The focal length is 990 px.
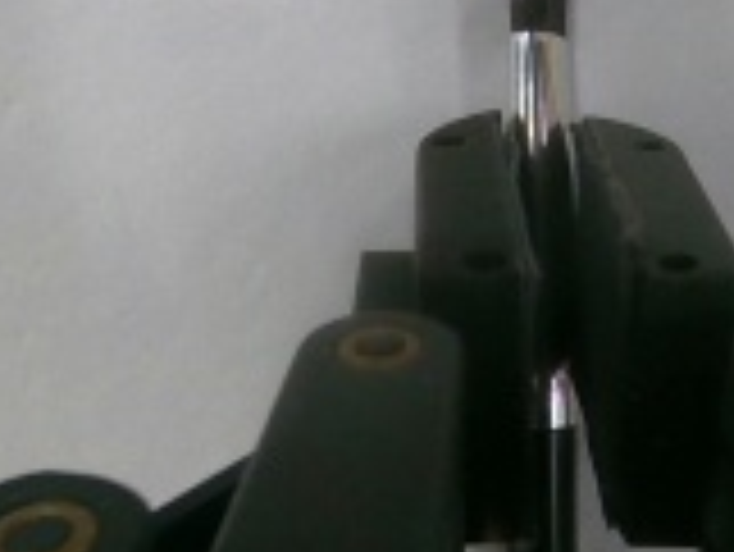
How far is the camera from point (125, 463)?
0.109 meters

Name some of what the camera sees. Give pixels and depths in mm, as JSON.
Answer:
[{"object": "little makeup brush", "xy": [544, 34], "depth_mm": 103}]

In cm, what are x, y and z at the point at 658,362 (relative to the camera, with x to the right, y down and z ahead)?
(2.4, 0.7, 8.0)

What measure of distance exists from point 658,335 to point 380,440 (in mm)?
27

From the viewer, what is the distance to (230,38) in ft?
0.351

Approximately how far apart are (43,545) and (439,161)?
0.053 m

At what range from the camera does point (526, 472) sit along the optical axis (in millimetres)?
86

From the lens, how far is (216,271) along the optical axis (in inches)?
4.25

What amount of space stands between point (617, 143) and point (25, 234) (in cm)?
6.3

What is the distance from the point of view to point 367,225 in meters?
0.106

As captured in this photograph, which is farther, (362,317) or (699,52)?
(699,52)

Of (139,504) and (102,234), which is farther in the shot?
(102,234)

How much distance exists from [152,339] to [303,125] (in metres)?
0.028

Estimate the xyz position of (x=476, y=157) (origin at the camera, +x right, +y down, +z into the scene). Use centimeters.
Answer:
(1.1, -1.2, 9.7)

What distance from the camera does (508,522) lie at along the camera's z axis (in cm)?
8.6

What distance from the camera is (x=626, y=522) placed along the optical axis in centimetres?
8.5

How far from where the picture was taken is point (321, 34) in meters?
0.106
